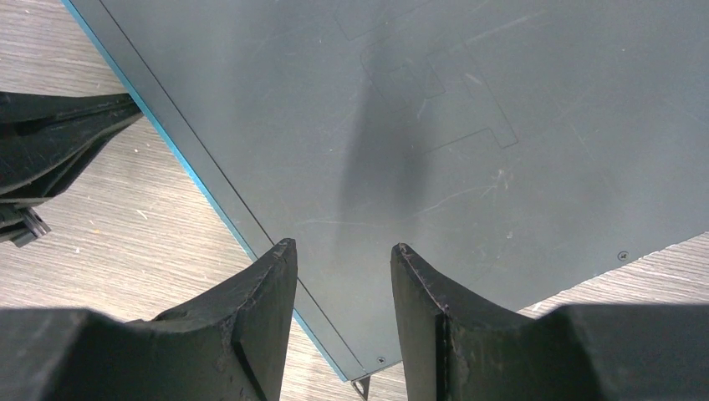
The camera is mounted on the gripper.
pixel 313,141 distance from lens - 0.202 meters
farther object (pixel 262,98 | pixel 344,352) - pixel 344,352
pixel 598,292 ↔ pixel 168,304 distance - 0.331 meters
pixel 168,304 behind pixel 421,177 (depth) - 0.107 meters
depth of pixel 130,121 - 0.223 meters
3D dist pixel 262,98 to pixel 421,177 - 0.098 meters
pixel 598,292 observed depth - 0.246 meters
